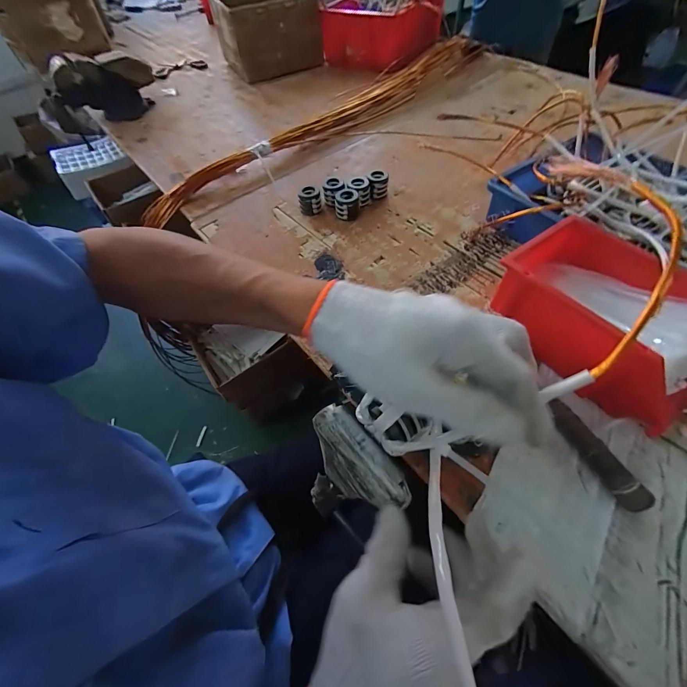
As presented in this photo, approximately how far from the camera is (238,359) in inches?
42.57

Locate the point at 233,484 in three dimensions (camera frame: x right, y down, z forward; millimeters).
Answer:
(-170, 219, 477)

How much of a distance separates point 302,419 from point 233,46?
141.8 centimetres

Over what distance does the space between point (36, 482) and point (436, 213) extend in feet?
2.31

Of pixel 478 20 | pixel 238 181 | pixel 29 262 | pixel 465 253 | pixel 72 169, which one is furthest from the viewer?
pixel 478 20

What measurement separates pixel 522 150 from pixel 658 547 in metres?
0.74

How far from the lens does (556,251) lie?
0.47m

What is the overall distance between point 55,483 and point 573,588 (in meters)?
0.46

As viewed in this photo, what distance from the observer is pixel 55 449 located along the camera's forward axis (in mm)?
225

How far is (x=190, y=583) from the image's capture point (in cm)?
28.2

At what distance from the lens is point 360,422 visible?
0.28 m

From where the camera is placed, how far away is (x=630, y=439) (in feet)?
1.24

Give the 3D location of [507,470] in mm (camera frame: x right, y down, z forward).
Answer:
(196, 152, 368)

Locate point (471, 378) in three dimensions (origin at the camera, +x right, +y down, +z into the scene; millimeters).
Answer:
(79, 22, 189)

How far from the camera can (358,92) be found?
0.94 meters

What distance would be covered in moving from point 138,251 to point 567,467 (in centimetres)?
49.9

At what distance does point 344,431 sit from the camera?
276mm

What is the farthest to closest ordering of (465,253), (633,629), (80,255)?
(465,253) > (633,629) > (80,255)

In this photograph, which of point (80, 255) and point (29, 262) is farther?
point (80, 255)

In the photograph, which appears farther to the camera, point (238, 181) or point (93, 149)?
point (93, 149)

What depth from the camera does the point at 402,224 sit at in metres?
0.63

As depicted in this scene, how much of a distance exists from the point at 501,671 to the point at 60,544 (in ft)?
3.99

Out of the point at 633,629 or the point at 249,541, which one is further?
the point at 249,541
